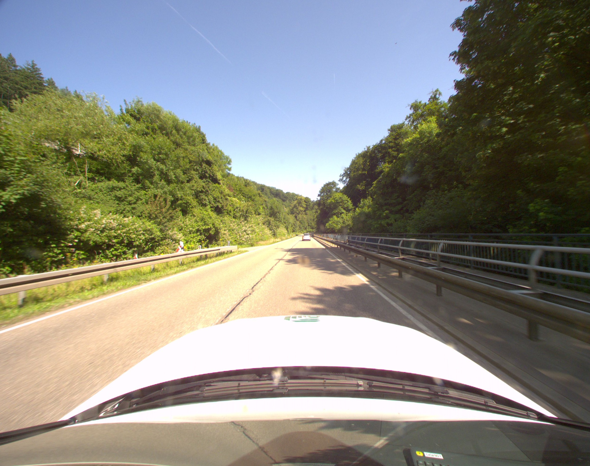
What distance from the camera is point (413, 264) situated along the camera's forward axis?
17.4 feet

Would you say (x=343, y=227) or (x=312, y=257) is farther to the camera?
(x=343, y=227)

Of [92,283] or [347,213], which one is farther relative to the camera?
[347,213]

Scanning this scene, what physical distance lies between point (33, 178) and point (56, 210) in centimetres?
246

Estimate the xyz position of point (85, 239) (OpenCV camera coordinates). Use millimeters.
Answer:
(-11136, 372, 11516)

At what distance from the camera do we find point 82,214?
1205 cm

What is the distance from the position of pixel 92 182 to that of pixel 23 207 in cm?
1015

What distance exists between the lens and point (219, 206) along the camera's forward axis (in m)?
27.3

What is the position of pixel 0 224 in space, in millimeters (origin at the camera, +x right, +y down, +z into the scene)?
(-11454, -258, 8463)

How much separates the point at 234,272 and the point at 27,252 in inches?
382

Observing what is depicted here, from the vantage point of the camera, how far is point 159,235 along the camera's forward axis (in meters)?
15.3

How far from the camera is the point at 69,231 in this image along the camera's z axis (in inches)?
449

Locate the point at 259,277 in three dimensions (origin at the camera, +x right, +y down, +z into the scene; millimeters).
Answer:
(-1198, 1398, 6745)

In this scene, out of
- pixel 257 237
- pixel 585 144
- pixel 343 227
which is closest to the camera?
pixel 585 144

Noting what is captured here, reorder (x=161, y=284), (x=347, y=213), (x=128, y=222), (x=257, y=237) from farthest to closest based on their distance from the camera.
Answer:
(x=347, y=213)
(x=257, y=237)
(x=128, y=222)
(x=161, y=284)

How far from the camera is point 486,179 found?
488 inches

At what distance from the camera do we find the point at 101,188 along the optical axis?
57.3 feet

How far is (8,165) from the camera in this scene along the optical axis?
8.50 metres

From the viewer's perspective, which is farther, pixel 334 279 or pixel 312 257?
pixel 312 257

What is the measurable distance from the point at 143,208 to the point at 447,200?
22.8 m

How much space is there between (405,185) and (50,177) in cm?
4121

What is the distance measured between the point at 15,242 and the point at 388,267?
14881 millimetres

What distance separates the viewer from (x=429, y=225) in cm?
2203
